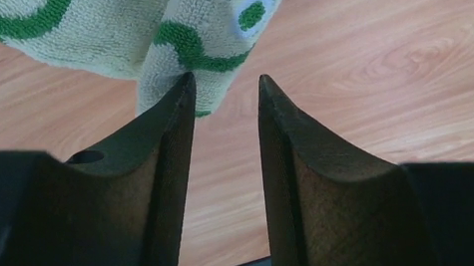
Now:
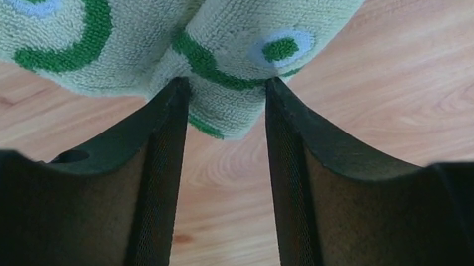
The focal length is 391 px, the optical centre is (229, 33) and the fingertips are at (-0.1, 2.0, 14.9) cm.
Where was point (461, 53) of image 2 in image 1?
[380, 23]
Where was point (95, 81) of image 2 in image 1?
[54, 51]
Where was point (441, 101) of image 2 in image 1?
[366, 67]
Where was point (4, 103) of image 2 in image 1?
out of view
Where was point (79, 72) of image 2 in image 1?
[40, 39]
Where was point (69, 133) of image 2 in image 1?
[25, 106]
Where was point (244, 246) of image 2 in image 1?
[196, 216]
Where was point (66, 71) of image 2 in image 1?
[28, 38]
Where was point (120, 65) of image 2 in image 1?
[79, 35]
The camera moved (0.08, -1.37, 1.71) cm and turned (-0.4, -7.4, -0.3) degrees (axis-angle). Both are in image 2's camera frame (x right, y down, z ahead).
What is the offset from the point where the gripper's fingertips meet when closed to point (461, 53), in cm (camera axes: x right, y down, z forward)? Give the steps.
Same point in image 1: (380, 23)
Lens distortion: small
Without the rotation = (380, 23) rotated by (0.4, 7.4, 0.3) degrees = (442, 21)
Parallax in y = 21 − 53 = -32 px
Pixels from centre = 21 − 33 = -12 px
Depth = (focal length × move down − pixels from centre × move ahead) ÷ parallax = (391 × (-1.37) − (-12) × 1.71) ÷ (-32) = (-535.67 − (-20.52)) ÷ (-32) = -515.15 ÷ (-32) = 16.1 cm
Right of the camera = (x − centre x) × depth ÷ focal length = (461 − 229) × 16.1 ÷ 391 = 9.6 cm
Down from the camera = (y − centre y) × depth ÷ focal length = (53 − 33) × 16.1 ÷ 391 = 0.8 cm
Offset = (right, down, depth) − fingertips = (9.6, 0.8, 16.1) − (-0.1, 2.0, 14.9) = (9.7, -1.2, 1.2) cm
Would the fingertips close on that exact spot? no
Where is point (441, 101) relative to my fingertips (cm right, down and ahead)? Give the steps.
Same point in image 1: (366, 67)
Lens distortion: small
Without the rotation = (366, 67) rotated by (0.4, 7.4, 0.3) degrees = (425, 67)
Parallax in y = 67 − 101 = -34 px
Pixels from centre = 67 − 33 = 34 px
Depth = (focal length × move down − pixels from centre × move ahead) ÷ parallax = (391 × (-1.37) − 34 × 1.71) ÷ (-34) = (-535.67 − 58.14) ÷ (-34) = -593.81 ÷ (-34) = 17.5 cm
Right of the camera = (x − centre x) × depth ÷ focal length = (441 − 229) × 17.5 ÷ 391 = 9.5 cm
Down from the camera = (y − centre y) × depth ÷ focal length = (101 − 33) × 17.5 ÷ 391 = 3.0 cm
Offset = (right, down, depth) − fingertips = (9.5, 3.0, 17.5) − (-0.1, 2.0, 14.9) = (9.6, 1.0, 2.6) cm
Would the fingertips close on that exact spot? no
